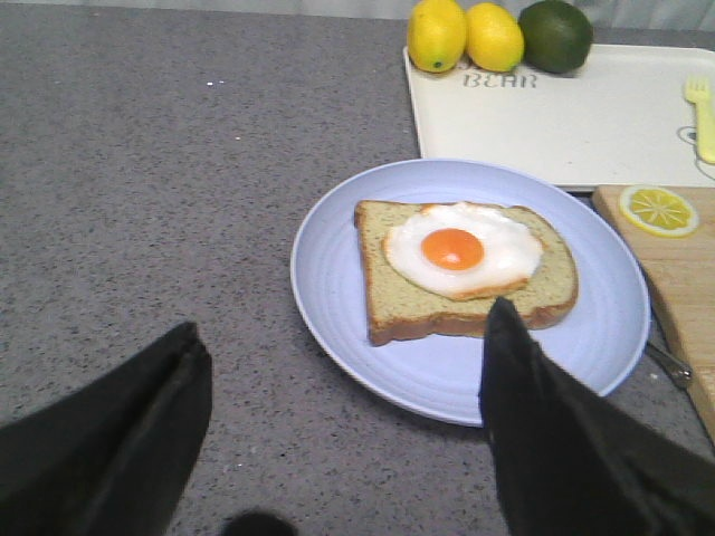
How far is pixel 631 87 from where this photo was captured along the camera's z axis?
592 millimetres

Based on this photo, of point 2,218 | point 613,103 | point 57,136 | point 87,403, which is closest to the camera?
point 87,403

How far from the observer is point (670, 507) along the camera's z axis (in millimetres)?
63

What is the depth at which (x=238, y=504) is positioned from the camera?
0.890 ft

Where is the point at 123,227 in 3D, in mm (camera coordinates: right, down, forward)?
(-173, -12, 407)

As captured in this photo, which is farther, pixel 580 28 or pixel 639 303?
pixel 580 28

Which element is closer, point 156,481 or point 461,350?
point 156,481

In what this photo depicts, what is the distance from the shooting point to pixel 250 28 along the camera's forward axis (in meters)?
0.66

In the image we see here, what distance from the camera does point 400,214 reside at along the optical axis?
1.301ft

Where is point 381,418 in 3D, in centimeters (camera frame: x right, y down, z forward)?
(1.3, 9.9, 30.9)

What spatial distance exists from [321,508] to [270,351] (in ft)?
0.32

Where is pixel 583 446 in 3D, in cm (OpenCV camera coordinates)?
(3.2, 2.9, 7.8)

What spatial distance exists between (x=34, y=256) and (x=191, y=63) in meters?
0.30

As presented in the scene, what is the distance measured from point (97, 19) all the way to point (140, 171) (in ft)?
1.02

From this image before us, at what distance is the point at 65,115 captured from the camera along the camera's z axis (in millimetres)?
507

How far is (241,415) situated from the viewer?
305mm

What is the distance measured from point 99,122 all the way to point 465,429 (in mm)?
413

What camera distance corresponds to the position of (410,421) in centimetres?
30.9

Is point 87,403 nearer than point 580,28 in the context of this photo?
Yes

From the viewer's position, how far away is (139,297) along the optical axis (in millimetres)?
360

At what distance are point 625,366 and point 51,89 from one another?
0.55m

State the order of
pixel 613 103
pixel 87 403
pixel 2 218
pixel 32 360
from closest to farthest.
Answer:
pixel 87 403 < pixel 32 360 < pixel 2 218 < pixel 613 103

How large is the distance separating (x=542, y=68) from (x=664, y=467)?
0.60 m
